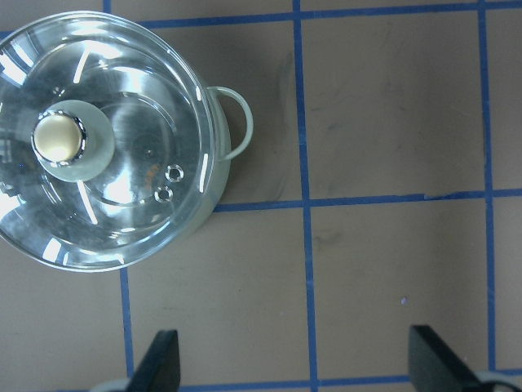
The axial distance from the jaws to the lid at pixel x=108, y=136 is 0.18 m.
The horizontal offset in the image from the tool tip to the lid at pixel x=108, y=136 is 0.15 m left.
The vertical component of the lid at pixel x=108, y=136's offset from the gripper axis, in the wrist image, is 0.09 m up.
